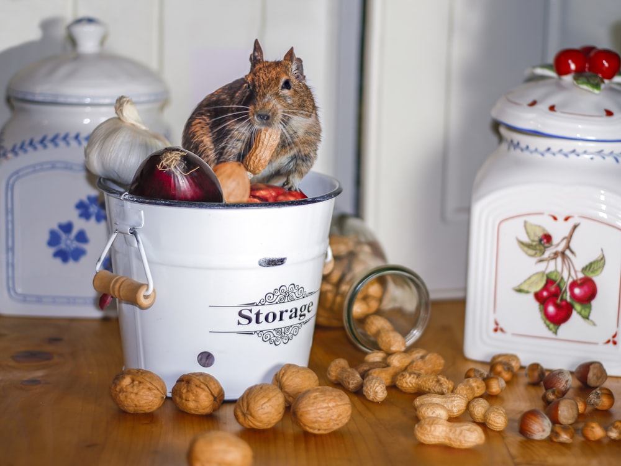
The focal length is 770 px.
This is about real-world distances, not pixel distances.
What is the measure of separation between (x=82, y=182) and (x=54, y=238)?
7 centimetres

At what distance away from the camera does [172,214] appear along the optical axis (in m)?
0.63

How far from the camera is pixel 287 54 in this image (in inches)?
27.3

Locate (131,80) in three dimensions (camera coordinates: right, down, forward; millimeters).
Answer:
(-201, -171, 864)

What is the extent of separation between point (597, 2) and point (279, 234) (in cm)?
61

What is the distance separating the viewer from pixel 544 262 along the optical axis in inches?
30.4

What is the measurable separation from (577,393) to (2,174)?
26.0 inches

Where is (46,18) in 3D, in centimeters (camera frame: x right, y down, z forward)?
(-33, -27, 96)

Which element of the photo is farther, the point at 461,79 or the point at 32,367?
the point at 461,79

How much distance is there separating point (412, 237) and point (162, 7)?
0.43m

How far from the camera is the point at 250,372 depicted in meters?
0.69

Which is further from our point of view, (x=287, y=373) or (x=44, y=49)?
(x=44, y=49)

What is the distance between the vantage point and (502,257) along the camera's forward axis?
0.79 m

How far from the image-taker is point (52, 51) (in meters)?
0.97

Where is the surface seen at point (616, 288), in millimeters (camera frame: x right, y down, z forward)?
(301, 55, 754)

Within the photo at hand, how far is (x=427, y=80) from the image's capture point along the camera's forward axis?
3.19ft

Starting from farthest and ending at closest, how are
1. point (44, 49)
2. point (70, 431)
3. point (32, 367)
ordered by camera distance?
point (44, 49)
point (32, 367)
point (70, 431)

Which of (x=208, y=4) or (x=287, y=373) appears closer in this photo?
(x=287, y=373)

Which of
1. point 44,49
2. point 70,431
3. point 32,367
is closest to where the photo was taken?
point 70,431

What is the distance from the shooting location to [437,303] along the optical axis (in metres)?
1.01

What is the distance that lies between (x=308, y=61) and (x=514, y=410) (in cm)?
53

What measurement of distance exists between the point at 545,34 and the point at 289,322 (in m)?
0.56

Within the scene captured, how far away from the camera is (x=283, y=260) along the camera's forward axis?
66cm
